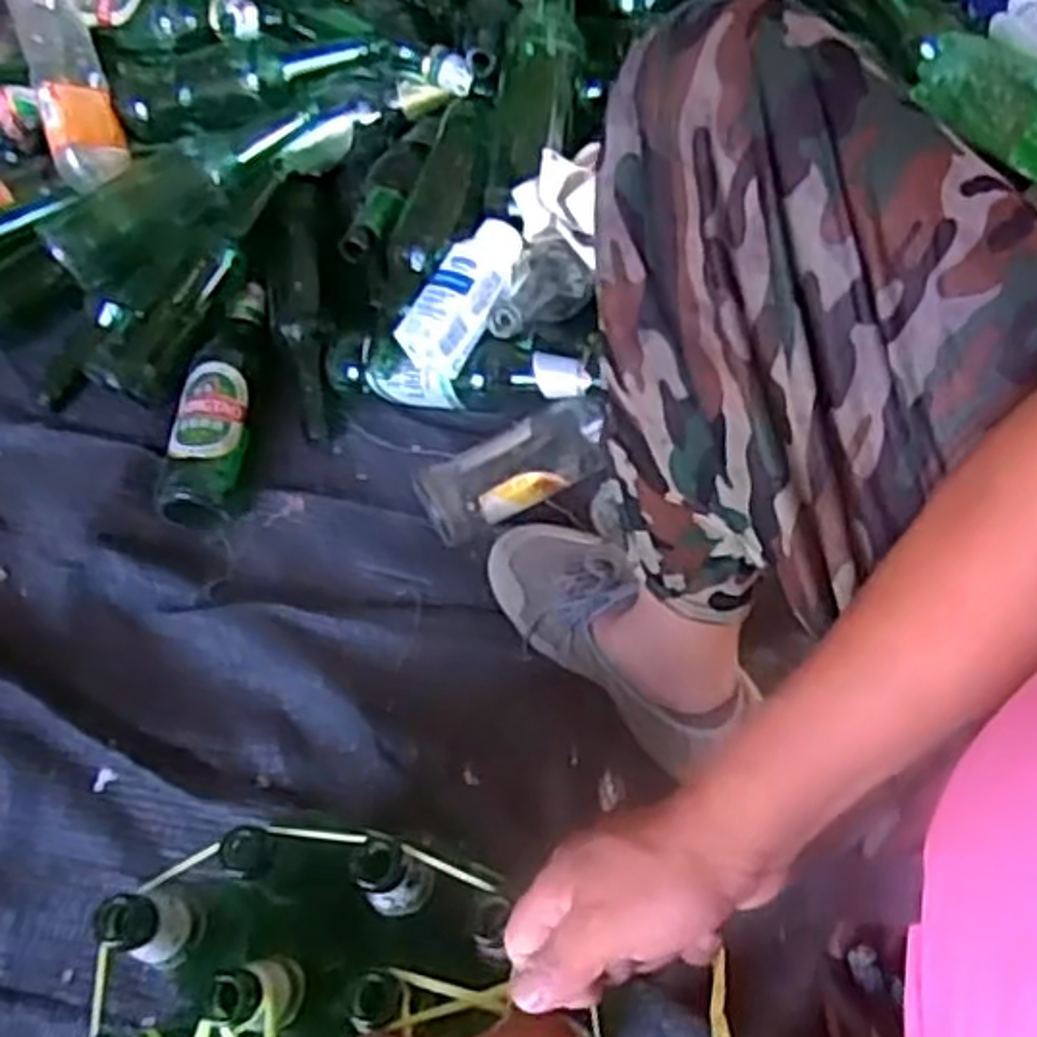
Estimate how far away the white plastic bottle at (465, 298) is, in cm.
91.7
